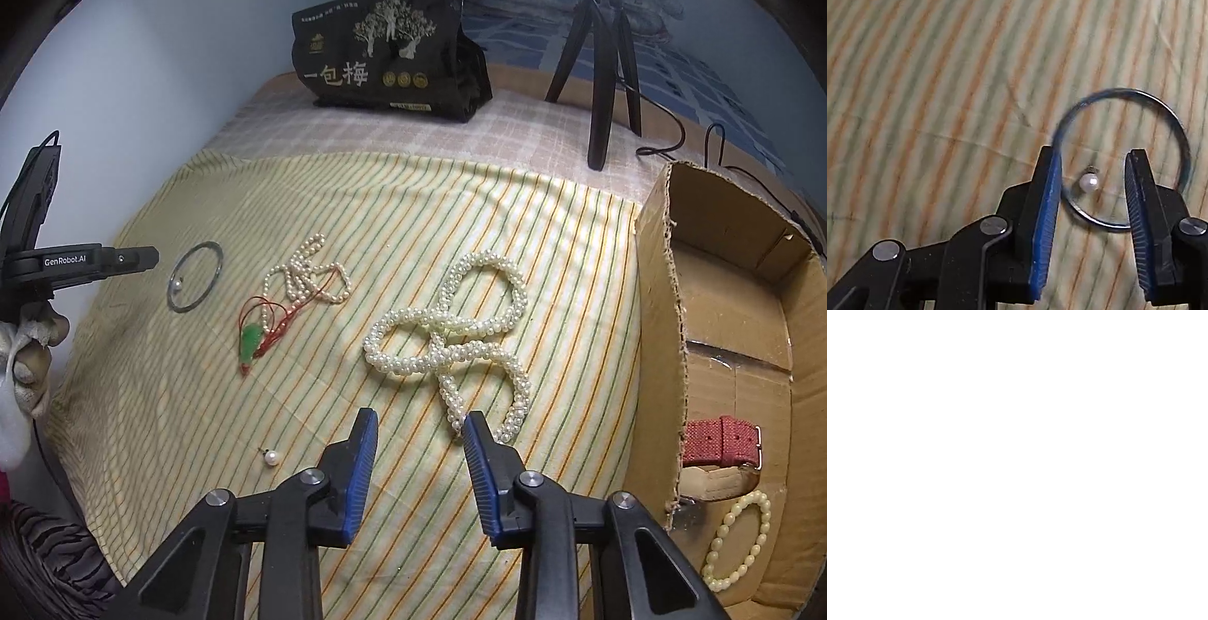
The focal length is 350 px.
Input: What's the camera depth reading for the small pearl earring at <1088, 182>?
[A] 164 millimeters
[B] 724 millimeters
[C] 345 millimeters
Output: A
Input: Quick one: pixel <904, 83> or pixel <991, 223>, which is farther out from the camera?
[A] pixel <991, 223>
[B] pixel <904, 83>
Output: B
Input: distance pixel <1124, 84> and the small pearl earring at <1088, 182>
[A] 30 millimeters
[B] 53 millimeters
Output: B
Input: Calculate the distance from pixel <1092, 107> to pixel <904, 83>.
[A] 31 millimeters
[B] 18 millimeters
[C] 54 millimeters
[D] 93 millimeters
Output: D
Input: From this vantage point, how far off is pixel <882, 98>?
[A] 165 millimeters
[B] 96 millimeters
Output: A
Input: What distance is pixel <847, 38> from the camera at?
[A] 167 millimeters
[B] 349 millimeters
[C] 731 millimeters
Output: A
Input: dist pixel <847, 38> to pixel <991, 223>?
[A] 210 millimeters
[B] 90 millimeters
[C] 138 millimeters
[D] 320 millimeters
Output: C
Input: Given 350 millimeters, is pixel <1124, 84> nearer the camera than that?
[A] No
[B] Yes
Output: B
